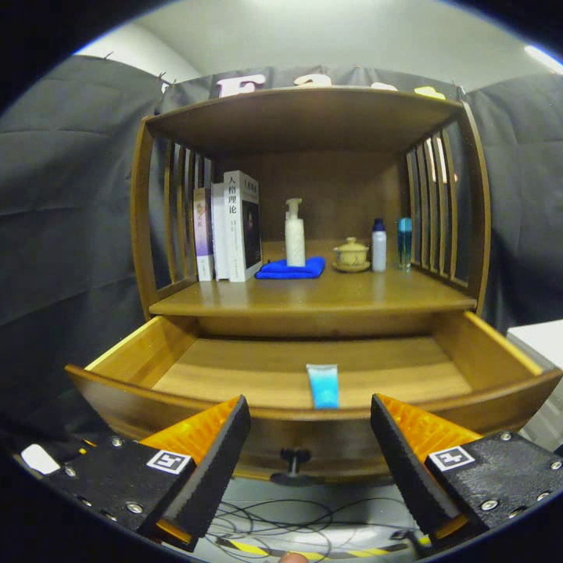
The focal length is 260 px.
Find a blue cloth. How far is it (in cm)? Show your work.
Location: (273, 270)
Opposite edges: (259, 270), (324, 266)
Span in the image = sqrt((324 - 259)**2 + (270 - 266)**2) = 65 px
True span ~ 14.1 cm
Distance from the camera = focal length * true span / span in the image = 260 * 14.1 / 65 = 56.4 cm
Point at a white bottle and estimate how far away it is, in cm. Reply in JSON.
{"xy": [294, 224], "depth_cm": 55.2}
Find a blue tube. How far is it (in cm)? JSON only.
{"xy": [321, 372], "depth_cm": 36.6}
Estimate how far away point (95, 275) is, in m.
0.686
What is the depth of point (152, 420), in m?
0.174
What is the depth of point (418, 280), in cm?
47.6
